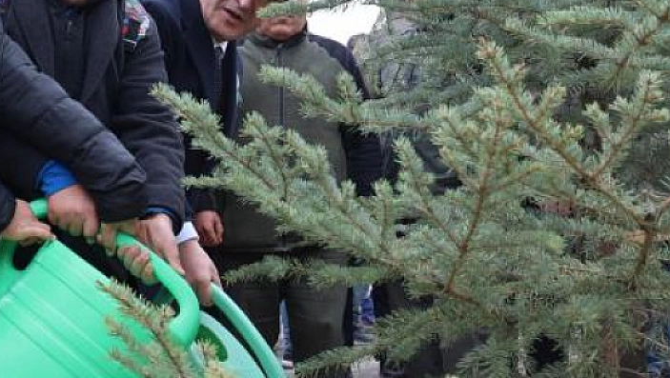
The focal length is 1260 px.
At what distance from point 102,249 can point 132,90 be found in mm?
411

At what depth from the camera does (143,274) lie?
8.74 feet

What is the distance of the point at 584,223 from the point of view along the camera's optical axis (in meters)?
2.32

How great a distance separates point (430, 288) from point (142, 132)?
1.06 m

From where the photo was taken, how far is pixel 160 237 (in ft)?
9.27

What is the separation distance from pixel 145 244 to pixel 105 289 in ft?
2.56

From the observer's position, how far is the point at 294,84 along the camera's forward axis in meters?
2.54

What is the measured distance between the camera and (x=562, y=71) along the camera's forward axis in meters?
2.76

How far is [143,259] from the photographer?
2.65m

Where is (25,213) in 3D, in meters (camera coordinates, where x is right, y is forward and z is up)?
(-0.63, 2.55, -0.05)

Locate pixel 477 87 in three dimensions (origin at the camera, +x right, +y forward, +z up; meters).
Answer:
(0.29, 2.68, 0.21)

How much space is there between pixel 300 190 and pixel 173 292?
368 millimetres

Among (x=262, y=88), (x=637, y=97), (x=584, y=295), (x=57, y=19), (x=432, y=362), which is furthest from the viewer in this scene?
(x=432, y=362)

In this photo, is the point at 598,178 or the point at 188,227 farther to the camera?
the point at 188,227

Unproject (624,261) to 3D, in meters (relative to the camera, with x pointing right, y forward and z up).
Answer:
(0.52, 2.35, -0.13)

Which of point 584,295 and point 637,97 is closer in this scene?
point 637,97

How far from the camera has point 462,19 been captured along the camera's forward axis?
2.85 metres

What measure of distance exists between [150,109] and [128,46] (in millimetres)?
171

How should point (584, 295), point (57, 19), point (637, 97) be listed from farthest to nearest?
point (57, 19) → point (584, 295) → point (637, 97)

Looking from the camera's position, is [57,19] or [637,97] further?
[57,19]

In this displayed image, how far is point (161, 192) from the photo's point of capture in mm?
2901

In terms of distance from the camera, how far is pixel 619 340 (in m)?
2.41

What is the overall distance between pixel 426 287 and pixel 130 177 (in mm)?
745
